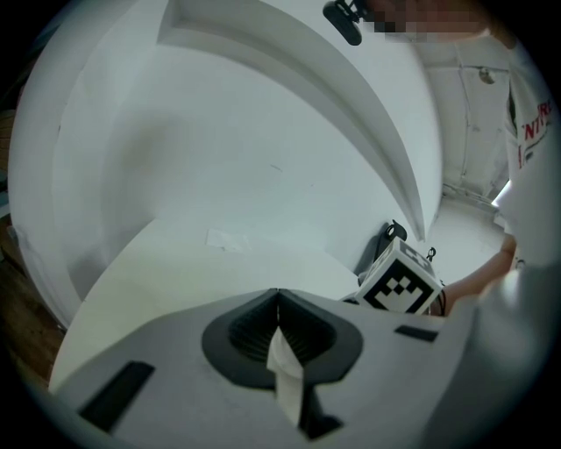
**Looking at this photo, is the surface at (343, 188) farther from the camera than the surface at (346, 284)? Return a boolean.**
true

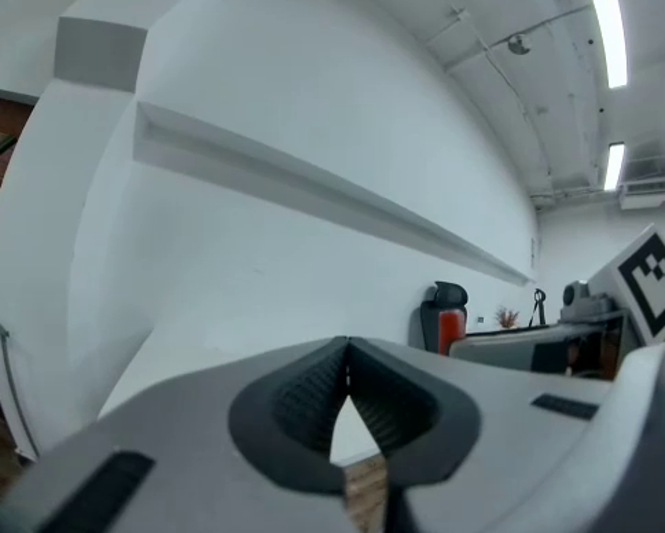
**Looking at this photo, is the surface at (401, 98) farther from the camera than the surface at (489, 182)? Return a boolean.**
false

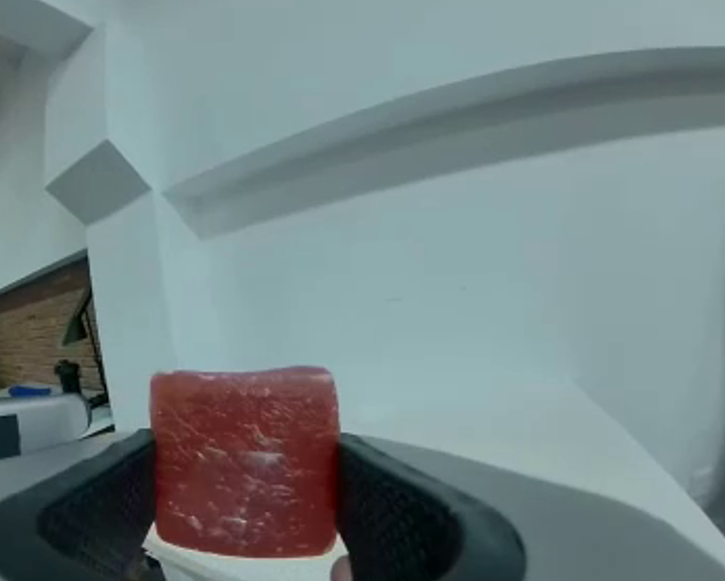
**Looking at this photo, is the surface at (320, 458) farther from the camera than the surface at (78, 230)? Return a boolean.**
false

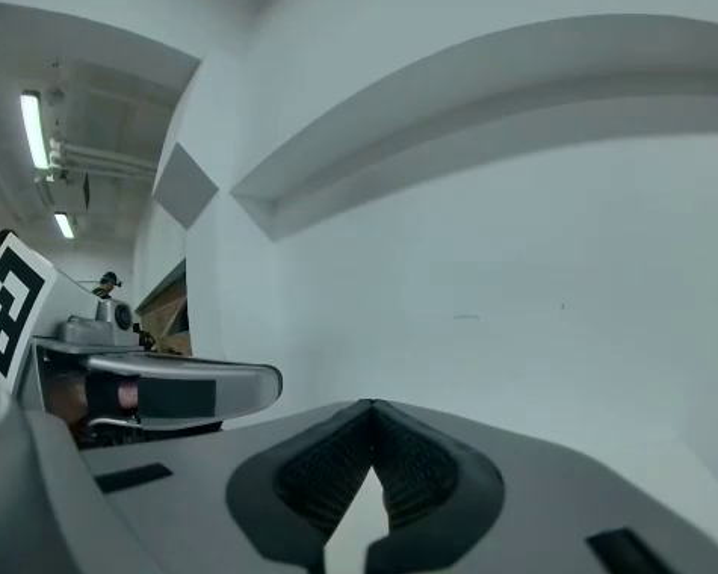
**Looking at this photo, is the surface at (310, 210) farther from the camera than the surface at (455, 391)? Return a boolean.**
true

